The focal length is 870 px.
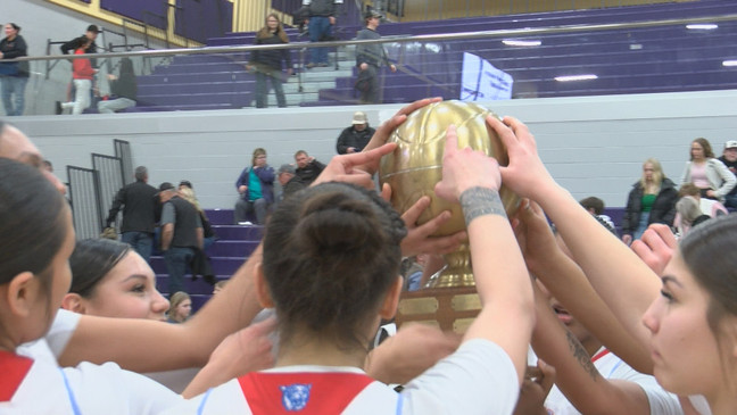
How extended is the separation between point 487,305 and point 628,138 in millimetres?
9822

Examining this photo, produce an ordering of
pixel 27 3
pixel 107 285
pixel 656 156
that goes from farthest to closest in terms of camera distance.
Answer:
pixel 27 3 → pixel 656 156 → pixel 107 285

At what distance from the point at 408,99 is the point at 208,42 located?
914 cm

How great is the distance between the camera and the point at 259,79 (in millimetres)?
11508

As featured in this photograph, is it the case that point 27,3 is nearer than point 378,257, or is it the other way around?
point 378,257

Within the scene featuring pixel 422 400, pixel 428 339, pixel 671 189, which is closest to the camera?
pixel 422 400

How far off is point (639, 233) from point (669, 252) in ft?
24.4

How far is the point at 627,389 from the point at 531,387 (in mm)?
279

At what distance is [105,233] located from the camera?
927cm

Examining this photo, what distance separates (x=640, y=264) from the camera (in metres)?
1.58

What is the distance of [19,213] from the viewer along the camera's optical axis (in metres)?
1.29

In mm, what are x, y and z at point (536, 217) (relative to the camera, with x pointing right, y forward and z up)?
(342, 1767, -21)

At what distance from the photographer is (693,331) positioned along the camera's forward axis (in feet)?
4.61

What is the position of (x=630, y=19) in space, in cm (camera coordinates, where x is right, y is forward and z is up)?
(473, 1563, 339)

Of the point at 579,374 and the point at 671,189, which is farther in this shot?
the point at 671,189

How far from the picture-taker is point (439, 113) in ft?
5.67

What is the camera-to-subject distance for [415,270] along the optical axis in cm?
296

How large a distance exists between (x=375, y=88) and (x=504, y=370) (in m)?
9.82

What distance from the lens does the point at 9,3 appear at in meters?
15.3

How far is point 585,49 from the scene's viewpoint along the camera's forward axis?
1005 centimetres

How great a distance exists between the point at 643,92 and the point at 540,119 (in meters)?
1.25

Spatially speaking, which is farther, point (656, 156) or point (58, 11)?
point (58, 11)

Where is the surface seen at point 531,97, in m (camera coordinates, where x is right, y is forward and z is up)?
(2.00, 10.62, 1.35)
